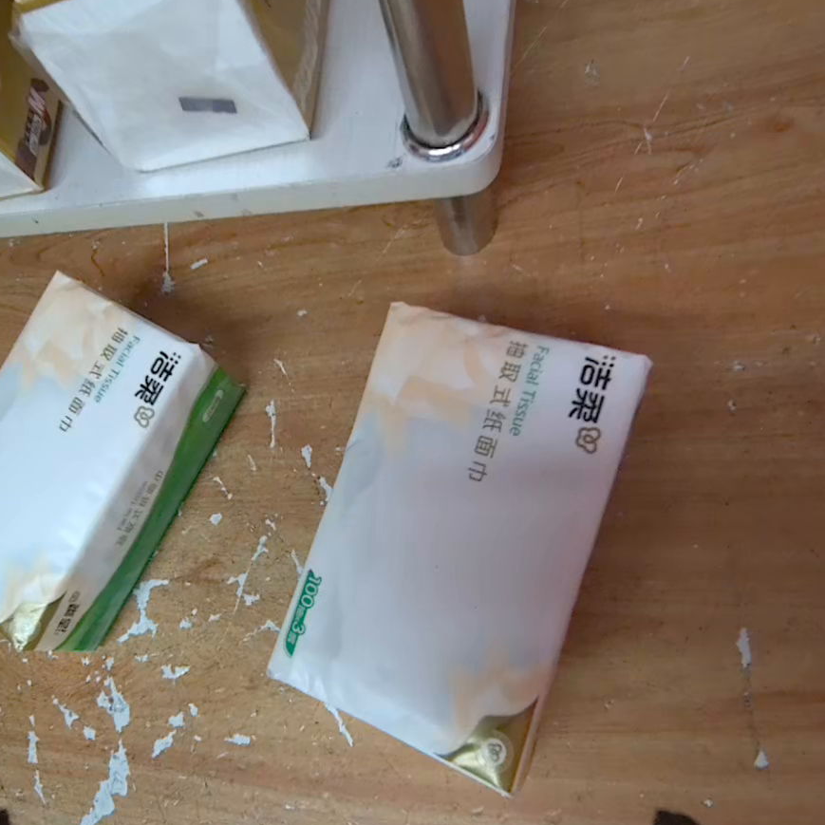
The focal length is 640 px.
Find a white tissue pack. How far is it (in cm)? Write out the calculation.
Position in the image: (436, 592)
Edge pixels: (392, 735), (516, 330)
Size in pixels = √((516 - 392)² + (735 - 330)²) = 424 px
Physical size ≈ 12.9 cm
Distance from the camera = focal length · physical size / size in pixels = 640 · 12.9 / 424 = 19.5 cm
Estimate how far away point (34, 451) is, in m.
0.27
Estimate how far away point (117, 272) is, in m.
0.36
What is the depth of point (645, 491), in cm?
24.1
